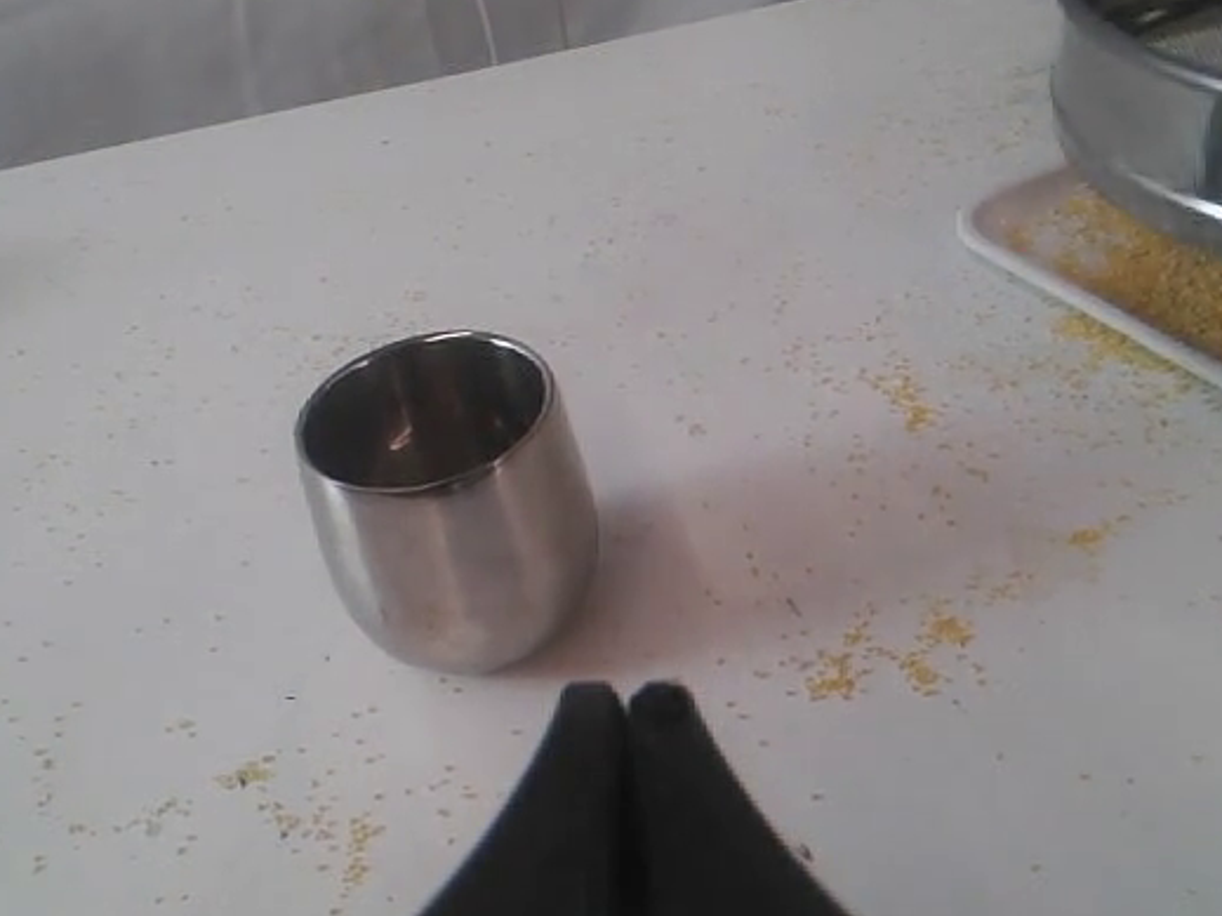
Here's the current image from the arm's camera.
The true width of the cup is 69 mm.
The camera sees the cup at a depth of 271 mm.
